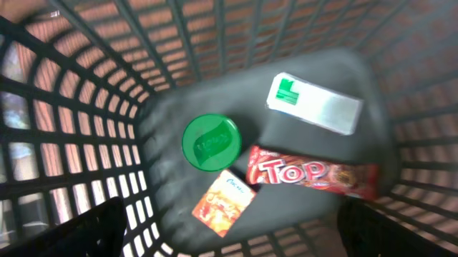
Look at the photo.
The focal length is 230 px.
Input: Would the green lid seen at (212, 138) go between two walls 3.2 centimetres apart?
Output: nope
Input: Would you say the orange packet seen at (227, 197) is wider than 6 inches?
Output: nope
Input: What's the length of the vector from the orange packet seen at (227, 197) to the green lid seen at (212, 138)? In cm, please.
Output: approx 9.3 centimetres
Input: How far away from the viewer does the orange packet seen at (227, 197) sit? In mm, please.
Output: Close to 300 millimetres.
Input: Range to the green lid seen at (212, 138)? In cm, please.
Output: About 25.3 centimetres.
